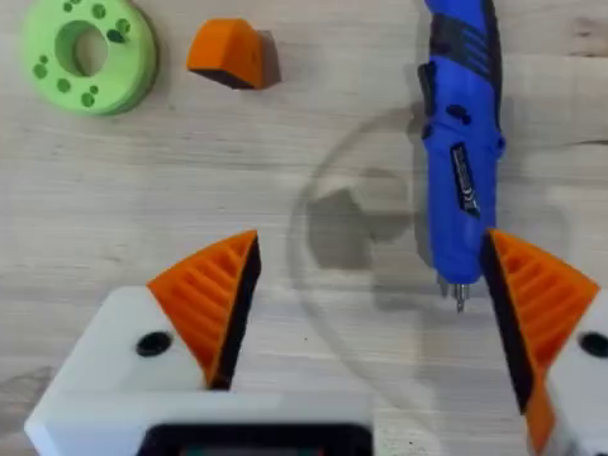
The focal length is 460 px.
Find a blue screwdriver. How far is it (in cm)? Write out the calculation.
Location: (461, 74)
Edge pixels: (427, 156), (501, 153)
Size in pixels = √((501 − 427)² + (156 − 153)²) = 74 px
Actual size ≈ 4.9 cm
Distance = focal length × actual size ÷ size in pixels = 460 × 4.9 ÷ 74 = 30.5 cm
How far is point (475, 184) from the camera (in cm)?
30.0
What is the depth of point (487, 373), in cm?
36.5
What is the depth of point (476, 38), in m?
0.293
